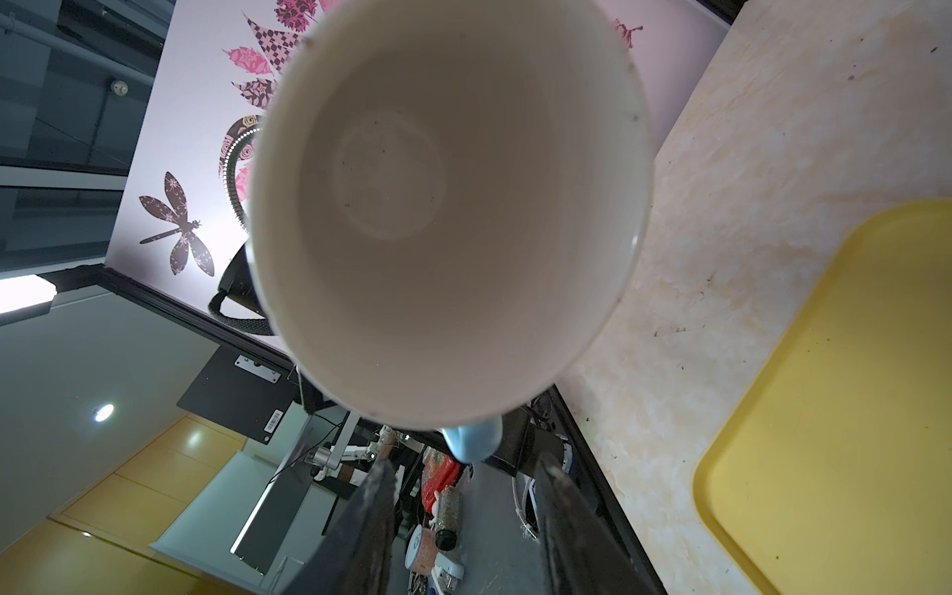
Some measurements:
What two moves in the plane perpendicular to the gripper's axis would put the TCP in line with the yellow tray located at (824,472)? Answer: 242 mm right; 117 mm down.
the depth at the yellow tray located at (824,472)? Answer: 225 mm.
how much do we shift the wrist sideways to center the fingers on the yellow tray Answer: 242 mm right.
